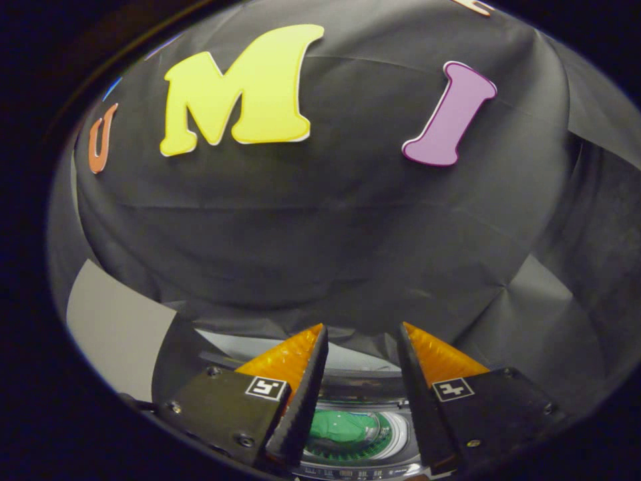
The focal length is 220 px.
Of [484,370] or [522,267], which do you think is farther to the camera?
[522,267]

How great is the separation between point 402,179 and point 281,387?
43.7 centimetres

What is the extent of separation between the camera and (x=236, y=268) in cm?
65.6

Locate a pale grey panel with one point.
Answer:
(111, 335)

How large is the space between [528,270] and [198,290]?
1.173 meters

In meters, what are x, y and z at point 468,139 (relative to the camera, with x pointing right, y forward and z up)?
(0.278, 0.305, 0.239)

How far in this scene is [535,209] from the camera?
287mm

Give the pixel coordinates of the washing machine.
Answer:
(362, 393)

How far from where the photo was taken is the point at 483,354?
0.428 meters

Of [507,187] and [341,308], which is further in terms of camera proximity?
[341,308]

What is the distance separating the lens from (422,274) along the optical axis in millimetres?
587

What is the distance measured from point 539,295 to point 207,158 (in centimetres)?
84.7

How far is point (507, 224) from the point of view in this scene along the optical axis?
35.6 cm

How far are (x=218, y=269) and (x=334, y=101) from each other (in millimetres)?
641

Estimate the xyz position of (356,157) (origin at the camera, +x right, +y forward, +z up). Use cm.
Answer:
(6.0, 37.4, 17.8)

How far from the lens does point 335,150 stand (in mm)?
365

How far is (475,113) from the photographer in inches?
9.83

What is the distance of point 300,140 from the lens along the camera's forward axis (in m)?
0.349

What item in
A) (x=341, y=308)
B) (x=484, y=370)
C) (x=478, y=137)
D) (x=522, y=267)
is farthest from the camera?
(x=341, y=308)
